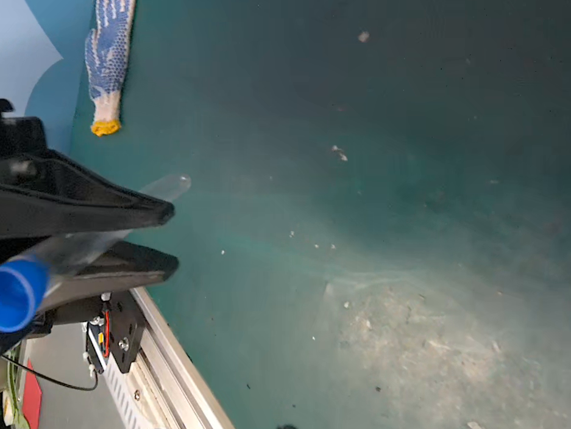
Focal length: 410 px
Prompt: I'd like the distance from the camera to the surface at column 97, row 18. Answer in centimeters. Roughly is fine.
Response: 53 centimeters

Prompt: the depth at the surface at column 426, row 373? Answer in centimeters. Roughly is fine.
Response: 21 centimeters

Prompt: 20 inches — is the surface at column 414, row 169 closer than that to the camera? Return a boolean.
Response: true

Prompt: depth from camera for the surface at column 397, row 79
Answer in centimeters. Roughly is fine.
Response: 23 centimeters

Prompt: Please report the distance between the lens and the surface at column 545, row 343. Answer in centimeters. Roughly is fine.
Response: 18 centimeters

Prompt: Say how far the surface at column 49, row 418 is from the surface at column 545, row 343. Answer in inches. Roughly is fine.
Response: 27 inches

